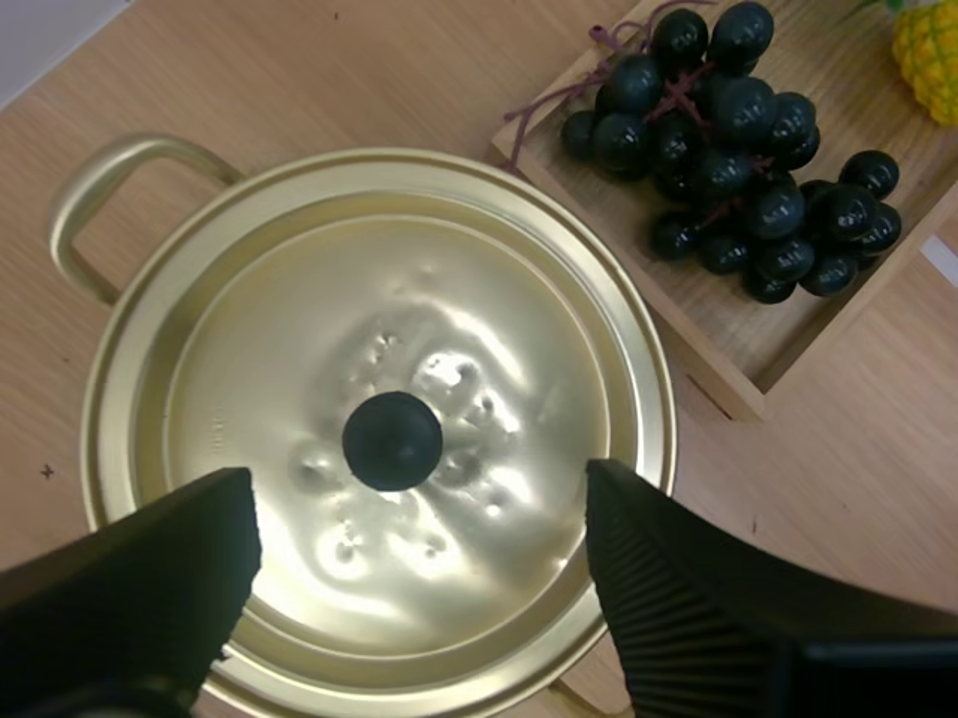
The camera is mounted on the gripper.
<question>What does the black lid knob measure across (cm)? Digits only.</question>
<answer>2.5</answer>
